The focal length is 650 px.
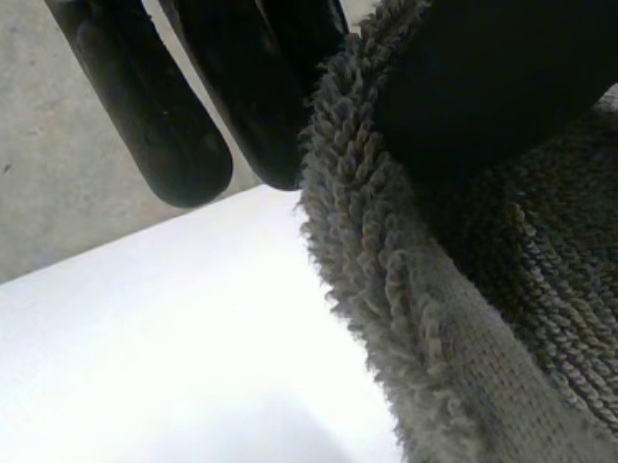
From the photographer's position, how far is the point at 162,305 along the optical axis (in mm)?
490

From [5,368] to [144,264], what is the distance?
0.465ft

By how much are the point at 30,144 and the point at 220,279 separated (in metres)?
0.241

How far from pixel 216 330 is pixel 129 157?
0.274 m

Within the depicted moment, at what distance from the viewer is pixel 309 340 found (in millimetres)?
388

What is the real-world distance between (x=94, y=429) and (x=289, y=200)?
0.304 metres

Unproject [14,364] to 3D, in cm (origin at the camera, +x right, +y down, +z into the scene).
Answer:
(-20.4, 9.2, 47.1)

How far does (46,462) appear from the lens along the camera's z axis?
35.8 cm

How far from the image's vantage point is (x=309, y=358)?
371 mm

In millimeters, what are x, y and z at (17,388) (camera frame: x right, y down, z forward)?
(-188, 101, 440)

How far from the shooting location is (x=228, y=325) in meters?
0.434

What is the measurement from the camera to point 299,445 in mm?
310

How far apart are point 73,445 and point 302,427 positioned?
0.434ft

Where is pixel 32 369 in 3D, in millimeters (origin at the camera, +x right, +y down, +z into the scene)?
(-186, 93, 458)

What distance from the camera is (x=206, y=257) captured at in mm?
547

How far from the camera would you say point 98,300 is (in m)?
0.534

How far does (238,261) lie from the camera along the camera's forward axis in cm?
52.5

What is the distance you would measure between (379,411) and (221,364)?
11.5 centimetres
